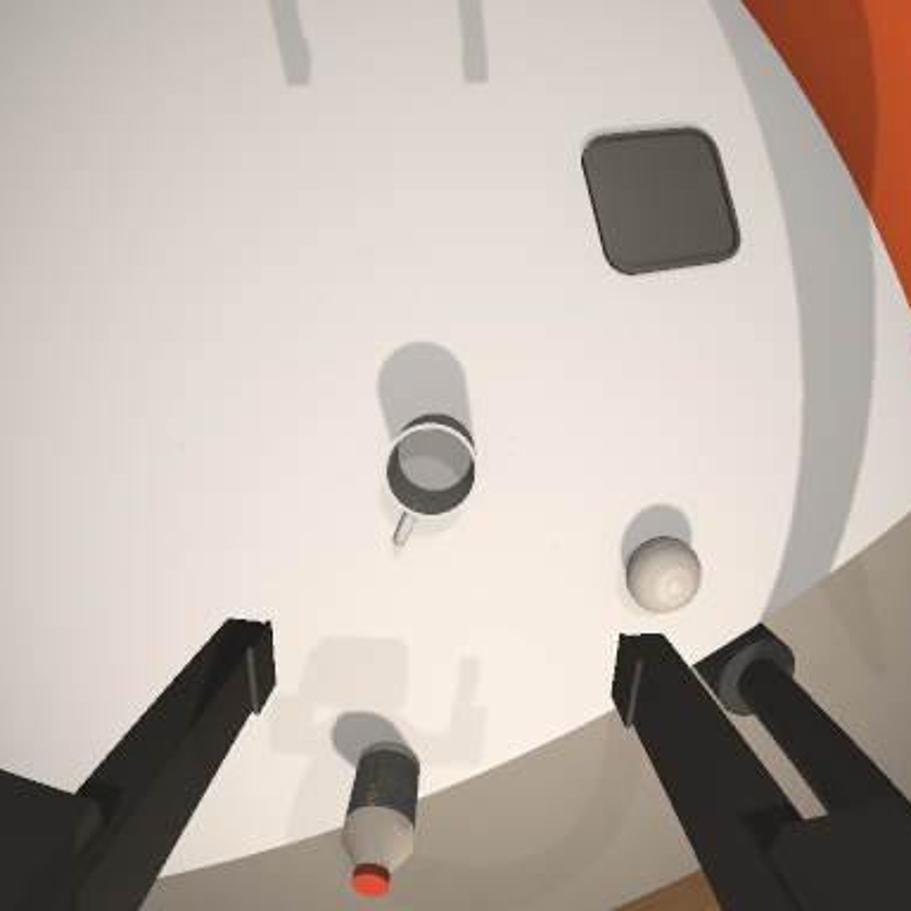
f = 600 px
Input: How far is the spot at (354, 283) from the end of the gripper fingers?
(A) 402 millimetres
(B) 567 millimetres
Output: A
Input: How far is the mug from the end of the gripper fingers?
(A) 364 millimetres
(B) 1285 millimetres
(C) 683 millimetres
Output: A
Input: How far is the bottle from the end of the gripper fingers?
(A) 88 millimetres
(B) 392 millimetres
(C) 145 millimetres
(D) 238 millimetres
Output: B
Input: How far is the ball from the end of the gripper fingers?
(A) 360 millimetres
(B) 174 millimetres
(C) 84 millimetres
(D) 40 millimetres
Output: A
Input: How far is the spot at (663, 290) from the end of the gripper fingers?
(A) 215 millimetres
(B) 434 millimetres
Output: B
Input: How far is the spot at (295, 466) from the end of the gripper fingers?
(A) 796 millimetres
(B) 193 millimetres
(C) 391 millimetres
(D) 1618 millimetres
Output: C
